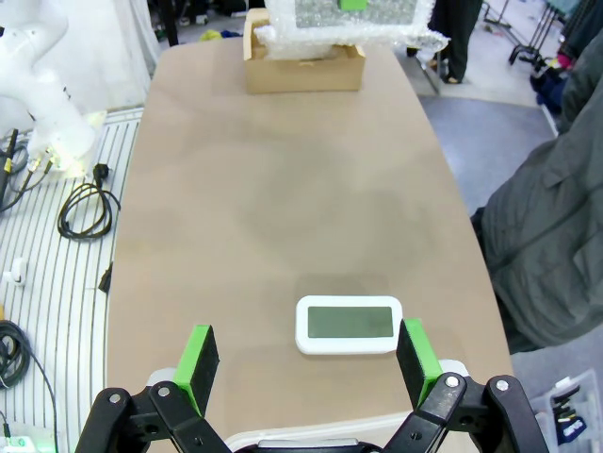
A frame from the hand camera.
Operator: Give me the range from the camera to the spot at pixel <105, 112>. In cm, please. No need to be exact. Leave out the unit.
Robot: 82
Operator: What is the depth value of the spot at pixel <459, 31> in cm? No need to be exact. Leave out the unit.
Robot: 179
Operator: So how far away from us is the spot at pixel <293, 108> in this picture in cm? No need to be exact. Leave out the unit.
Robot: 66
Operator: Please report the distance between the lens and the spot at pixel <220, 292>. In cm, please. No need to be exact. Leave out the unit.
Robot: 48
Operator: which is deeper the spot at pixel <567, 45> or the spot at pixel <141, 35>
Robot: spot at pixel <567, 45>
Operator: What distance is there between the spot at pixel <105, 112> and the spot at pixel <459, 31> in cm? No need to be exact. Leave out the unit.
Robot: 208
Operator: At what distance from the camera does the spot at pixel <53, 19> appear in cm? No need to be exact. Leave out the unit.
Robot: 45
